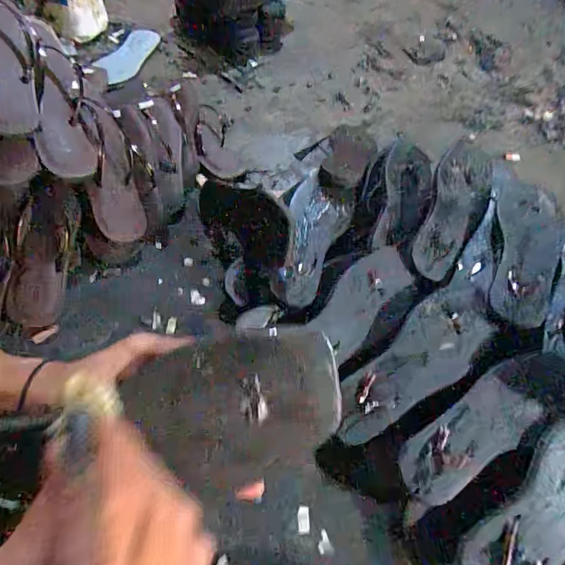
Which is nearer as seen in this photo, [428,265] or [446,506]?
[446,506]

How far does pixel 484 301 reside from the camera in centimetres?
52.4

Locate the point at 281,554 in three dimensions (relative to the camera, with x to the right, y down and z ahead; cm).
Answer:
(0.0, 27.3, 43.3)

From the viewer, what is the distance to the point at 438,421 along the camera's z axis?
45.2 cm

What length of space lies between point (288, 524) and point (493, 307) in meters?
0.341

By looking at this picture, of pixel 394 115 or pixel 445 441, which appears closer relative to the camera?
pixel 445 441

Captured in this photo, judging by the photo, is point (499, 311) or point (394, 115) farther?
point (394, 115)

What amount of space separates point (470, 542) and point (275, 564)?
7.48 inches

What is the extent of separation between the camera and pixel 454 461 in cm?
43.6

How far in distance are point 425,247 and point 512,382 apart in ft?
0.668

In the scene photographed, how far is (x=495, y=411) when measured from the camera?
451mm

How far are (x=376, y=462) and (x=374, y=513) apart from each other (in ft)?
0.159

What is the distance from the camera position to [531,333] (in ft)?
1.615

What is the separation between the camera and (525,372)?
468mm

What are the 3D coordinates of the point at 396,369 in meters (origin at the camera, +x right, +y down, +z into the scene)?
(0.130, 0.098, 0.485)

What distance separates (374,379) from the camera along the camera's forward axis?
47.7 cm

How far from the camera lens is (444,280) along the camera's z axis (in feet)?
1.845

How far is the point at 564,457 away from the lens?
1.391 ft

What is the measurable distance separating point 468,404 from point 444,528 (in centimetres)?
12.3

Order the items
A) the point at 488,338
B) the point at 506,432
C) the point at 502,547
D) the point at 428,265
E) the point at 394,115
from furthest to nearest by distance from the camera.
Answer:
1. the point at 394,115
2. the point at 428,265
3. the point at 488,338
4. the point at 506,432
5. the point at 502,547

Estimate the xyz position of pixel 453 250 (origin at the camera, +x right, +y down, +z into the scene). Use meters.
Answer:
(0.236, -0.045, 0.583)

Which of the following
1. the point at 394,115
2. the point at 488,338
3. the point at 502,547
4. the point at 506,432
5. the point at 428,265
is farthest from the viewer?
the point at 394,115

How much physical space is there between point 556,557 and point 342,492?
198mm
